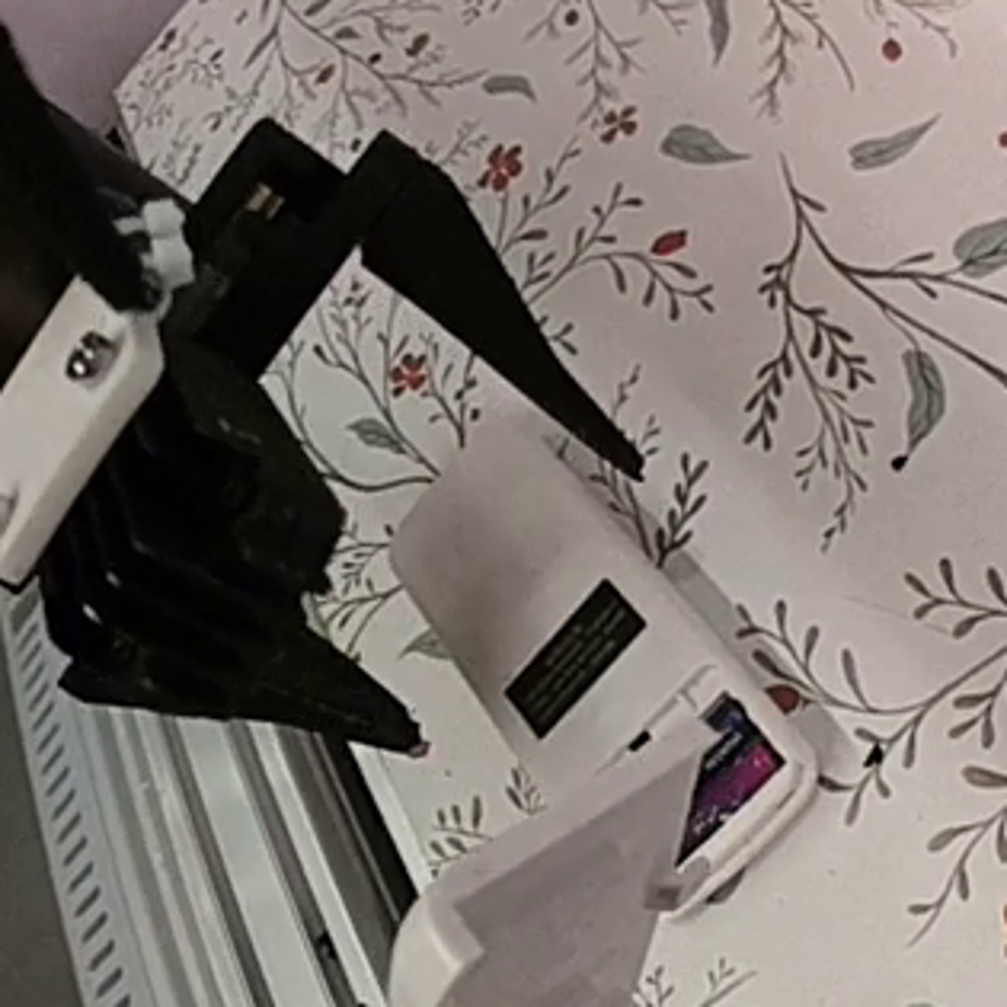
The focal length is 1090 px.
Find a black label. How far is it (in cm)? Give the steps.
Location: (570, 663)
Edge pixels: (523, 714), (625, 603)
Span in pixels = √((625 − 523)² + (714 − 603)²) = 151 px
True span ≈ 3.5 cm
Depth = focal length × true span ÷ span in pixels = 1090 × 3.5 ÷ 151 = 25.3 cm
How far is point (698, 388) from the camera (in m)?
0.27
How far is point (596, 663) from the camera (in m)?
0.24
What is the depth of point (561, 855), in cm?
9.1
